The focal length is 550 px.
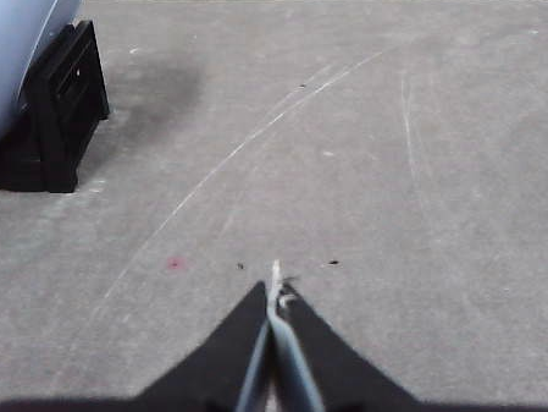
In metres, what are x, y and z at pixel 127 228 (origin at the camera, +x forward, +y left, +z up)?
(0.332, 0.088, -0.013)

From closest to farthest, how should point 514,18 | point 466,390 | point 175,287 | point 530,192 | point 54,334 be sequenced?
point 466,390, point 54,334, point 175,287, point 530,192, point 514,18

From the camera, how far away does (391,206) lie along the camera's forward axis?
1.158ft

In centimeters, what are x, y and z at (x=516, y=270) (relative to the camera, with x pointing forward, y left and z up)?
(30.4, -13.3, -3.5)

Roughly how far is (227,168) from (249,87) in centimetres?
13.6

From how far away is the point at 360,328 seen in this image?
27.2 centimetres

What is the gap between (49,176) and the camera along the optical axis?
35.5 cm

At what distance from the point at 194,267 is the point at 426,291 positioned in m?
0.13

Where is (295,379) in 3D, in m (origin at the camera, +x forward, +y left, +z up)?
(0.095, -0.004, -0.030)

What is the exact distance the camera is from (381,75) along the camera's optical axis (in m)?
0.52

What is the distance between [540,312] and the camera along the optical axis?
0.920ft

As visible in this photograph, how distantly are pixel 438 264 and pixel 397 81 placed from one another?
0.823 feet

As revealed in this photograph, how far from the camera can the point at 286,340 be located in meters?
0.10

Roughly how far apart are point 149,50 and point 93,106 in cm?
16.6

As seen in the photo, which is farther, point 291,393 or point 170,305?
point 170,305

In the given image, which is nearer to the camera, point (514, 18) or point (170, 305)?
point (170, 305)

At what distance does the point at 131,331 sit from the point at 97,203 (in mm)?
113

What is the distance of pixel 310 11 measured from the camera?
0.68m

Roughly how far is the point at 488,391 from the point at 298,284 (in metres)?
0.10

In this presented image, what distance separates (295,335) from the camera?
3.95 inches

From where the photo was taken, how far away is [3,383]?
0.801 feet

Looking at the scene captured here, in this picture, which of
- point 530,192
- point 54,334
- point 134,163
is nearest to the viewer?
point 54,334

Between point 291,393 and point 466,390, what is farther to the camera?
point 466,390
